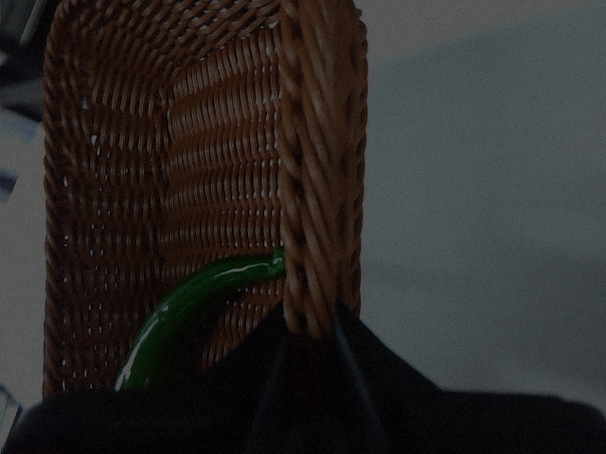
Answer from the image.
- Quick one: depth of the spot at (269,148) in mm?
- 199mm
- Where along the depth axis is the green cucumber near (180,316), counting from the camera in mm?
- 184mm
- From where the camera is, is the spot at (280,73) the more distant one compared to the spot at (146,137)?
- no
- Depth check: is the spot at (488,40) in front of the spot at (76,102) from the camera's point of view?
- no
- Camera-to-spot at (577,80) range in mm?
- 280mm
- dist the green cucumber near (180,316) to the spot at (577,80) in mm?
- 283mm
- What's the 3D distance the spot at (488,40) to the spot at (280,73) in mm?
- 280mm
